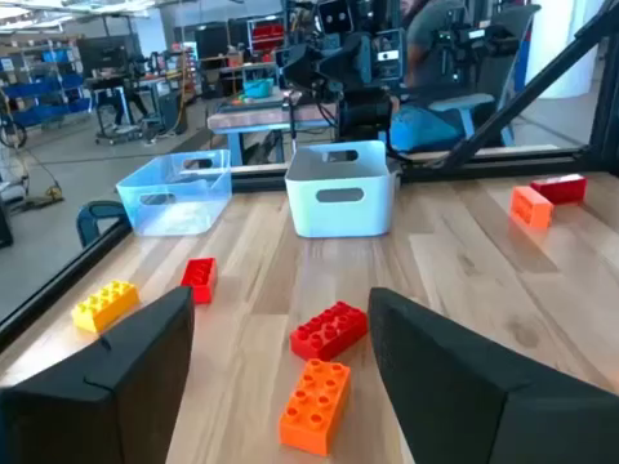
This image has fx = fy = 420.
If you walked around to the far side and faced the camera, would the red studded plastic brick at pixel x=561, y=188 be on your right or left relative to the yellow block at pixel x=108, y=303?
[A] left [B] right

A

If the red block at pixel x=334, y=329 and the red studded plastic brick at pixel x=561, y=188 exchange spots in this image, where does the red studded plastic brick at pixel x=561, y=188 sit relative to the red block at pixel x=334, y=329, left or right?
[A] right [B] left

B

In photo terms, if a rope tied to the yellow block at pixel x=108, y=303 is pulled rightwards, does the yellow block at pixel x=108, y=303 move toward the centre or away from the centre?
[A] away from the centre [B] toward the centre

B

If the robot collected items in top-down order as shown in the photo, which of the red studded plastic brick at pixel x=561, y=188 or the red block at pixel x=334, y=329 would be collected earlier?
[A] the red block [B] the red studded plastic brick

B

